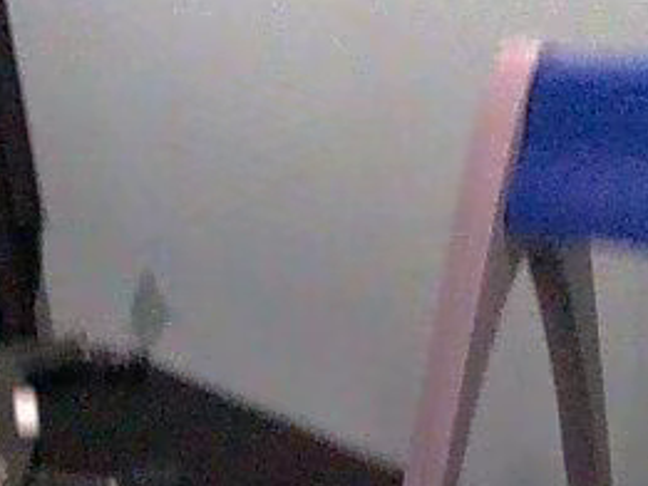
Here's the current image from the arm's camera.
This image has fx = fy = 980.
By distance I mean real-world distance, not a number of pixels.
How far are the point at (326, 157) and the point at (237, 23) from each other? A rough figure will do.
13 centimetres or so.
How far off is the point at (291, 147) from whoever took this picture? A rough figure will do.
The point at (291, 147) sits about 69 centimetres away.
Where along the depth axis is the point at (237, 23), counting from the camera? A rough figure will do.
The camera is 71 centimetres from the point at (237, 23).
